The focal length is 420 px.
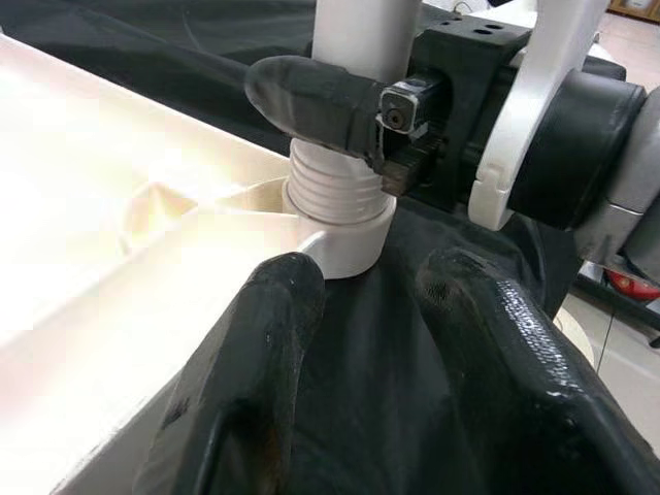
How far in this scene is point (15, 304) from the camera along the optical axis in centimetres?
16.9

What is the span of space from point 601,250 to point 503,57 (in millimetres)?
60

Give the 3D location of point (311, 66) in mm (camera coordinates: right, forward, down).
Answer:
(-8, 136, -60)

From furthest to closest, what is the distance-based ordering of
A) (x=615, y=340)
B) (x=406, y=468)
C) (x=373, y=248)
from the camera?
(x=615, y=340), (x=373, y=248), (x=406, y=468)

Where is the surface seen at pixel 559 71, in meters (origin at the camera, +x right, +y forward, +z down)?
(0.054, 0.102, -0.044)

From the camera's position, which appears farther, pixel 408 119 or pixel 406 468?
pixel 406 468

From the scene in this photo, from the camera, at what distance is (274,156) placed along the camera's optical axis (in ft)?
0.658

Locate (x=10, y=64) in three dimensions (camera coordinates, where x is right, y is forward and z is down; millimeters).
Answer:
(-201, 252, -114)

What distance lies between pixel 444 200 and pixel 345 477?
0.328ft

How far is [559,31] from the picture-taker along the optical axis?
0.319 feet

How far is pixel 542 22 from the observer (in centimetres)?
9.9

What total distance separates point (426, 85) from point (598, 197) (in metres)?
0.055

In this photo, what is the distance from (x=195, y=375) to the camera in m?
0.061

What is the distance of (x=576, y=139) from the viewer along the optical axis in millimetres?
106

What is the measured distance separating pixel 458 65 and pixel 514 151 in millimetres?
29

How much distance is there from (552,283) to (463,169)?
0.142 meters

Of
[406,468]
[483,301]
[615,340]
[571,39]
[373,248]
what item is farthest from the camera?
[615,340]

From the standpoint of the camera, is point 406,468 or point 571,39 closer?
point 571,39

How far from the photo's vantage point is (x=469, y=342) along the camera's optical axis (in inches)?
2.73

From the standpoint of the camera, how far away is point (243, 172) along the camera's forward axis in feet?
0.695

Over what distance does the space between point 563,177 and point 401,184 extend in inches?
1.73

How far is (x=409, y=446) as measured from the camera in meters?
0.153

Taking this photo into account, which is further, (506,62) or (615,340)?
(615,340)
